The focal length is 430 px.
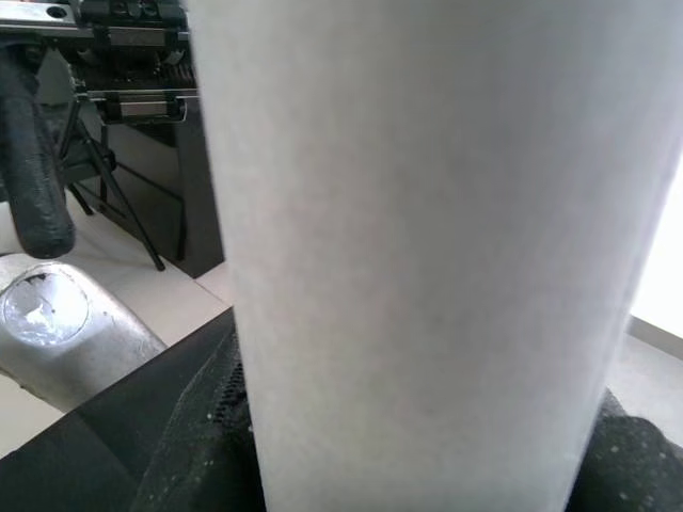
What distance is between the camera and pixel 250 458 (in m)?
0.062

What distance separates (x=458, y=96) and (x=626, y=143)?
0.060ft

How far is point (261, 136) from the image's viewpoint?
48 mm

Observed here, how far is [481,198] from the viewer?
44 mm

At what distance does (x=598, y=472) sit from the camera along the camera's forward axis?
6.0cm

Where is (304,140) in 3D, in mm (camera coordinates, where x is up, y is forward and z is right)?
(12, 45, -4)

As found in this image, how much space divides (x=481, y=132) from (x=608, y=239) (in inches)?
0.77

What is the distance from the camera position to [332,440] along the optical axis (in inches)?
2.22

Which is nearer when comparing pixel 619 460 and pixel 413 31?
pixel 413 31

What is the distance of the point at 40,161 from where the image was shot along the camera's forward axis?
0.134 meters

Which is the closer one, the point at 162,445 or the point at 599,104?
the point at 599,104

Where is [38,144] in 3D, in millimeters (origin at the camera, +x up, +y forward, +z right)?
(34, 135, -97)

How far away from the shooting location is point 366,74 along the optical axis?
41 millimetres

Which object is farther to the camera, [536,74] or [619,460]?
[619,460]

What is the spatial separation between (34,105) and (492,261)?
0.158 metres

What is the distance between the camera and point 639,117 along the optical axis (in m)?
0.043

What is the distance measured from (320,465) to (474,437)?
0.067ft

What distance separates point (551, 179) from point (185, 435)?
58mm

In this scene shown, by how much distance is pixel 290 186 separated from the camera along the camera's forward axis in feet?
0.157

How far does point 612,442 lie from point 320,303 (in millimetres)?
48

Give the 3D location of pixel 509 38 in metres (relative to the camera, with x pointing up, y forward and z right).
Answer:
(0.019, 0.039, 0.015)
